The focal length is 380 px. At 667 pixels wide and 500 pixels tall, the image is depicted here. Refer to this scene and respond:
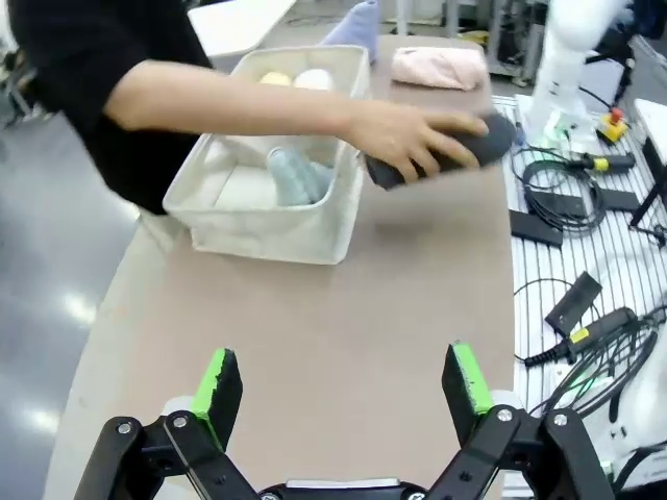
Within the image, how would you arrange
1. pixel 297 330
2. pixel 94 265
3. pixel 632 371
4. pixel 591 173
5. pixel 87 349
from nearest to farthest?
1. pixel 632 371
2. pixel 297 330
3. pixel 591 173
4. pixel 87 349
5. pixel 94 265

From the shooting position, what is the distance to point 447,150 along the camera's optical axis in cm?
43.2

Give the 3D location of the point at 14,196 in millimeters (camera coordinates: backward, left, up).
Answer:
(-2468, 2822, 514)

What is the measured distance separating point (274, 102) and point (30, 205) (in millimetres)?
3045

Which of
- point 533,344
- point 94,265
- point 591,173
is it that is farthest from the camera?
point 94,265

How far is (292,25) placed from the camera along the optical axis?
131.98 inches

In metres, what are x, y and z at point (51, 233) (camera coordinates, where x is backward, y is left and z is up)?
(-2.106, 1.941, 0.141)

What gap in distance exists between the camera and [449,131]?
452 millimetres

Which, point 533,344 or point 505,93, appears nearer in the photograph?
point 533,344

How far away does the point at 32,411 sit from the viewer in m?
1.432

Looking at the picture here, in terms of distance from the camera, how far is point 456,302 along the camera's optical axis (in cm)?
53.5

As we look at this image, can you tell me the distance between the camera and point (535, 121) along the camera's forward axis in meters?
0.882

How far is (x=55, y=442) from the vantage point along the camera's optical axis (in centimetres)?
133.5

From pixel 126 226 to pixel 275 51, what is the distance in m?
1.686

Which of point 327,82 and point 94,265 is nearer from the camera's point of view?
point 327,82

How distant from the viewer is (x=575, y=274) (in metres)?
0.676

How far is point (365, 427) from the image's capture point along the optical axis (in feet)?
1.506

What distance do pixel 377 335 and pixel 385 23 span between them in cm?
363.5

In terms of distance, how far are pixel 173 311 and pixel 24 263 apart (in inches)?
92.72

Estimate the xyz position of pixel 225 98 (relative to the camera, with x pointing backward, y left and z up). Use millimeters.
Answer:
(-427, 131, 192)

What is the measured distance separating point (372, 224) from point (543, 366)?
402mm

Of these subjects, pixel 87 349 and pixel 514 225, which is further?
pixel 87 349

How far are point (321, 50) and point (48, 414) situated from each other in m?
2.028
